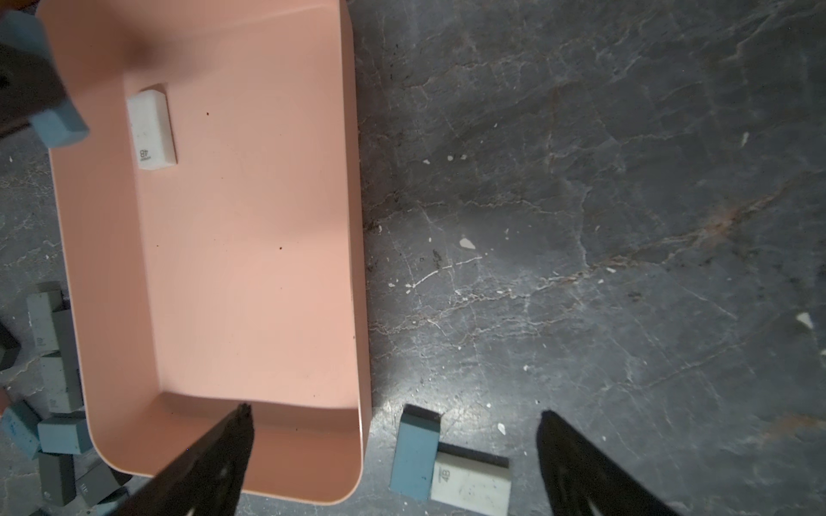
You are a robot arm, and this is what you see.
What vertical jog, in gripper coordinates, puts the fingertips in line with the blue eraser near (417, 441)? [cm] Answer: 8.5 cm down
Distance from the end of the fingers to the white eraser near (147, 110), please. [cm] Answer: 24.1 cm
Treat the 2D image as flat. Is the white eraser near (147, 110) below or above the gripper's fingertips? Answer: above
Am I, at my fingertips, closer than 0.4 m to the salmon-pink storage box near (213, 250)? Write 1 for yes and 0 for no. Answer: 1
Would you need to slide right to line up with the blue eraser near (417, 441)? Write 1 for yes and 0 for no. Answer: 1
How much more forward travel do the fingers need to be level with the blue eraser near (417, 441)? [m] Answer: 0.050 m
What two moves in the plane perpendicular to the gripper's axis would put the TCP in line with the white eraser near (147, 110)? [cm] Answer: 16.9 cm left, 8.4 cm up
